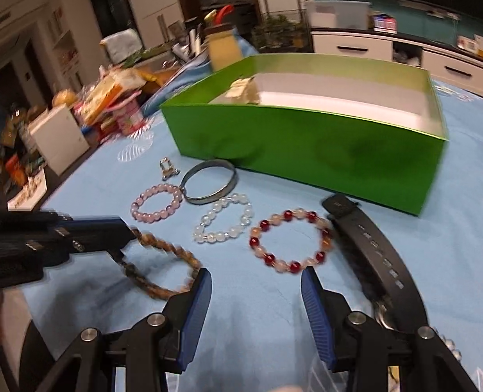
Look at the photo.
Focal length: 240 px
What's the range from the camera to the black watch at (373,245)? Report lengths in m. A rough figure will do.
0.12 meters from the camera.
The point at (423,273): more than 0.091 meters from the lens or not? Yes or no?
yes
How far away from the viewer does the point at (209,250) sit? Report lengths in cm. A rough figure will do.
It's about 18 centimeters away.
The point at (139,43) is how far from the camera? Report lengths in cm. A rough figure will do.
That's 61 centimeters.
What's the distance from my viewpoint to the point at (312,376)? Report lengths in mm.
Somewhere near 102 millimeters.
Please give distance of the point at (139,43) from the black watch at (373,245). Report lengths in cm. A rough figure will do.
I get 82 centimeters.
